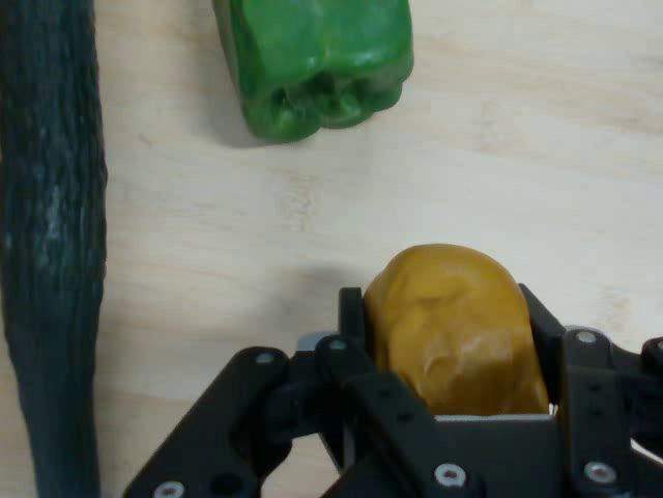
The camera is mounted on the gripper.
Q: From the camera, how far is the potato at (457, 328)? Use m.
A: approximately 0.154 metres
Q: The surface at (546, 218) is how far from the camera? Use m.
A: approximately 0.255 metres
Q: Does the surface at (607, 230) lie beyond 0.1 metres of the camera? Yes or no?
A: yes
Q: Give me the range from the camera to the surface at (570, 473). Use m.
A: approximately 0.094 metres
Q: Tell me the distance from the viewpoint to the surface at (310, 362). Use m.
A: approximately 0.151 metres
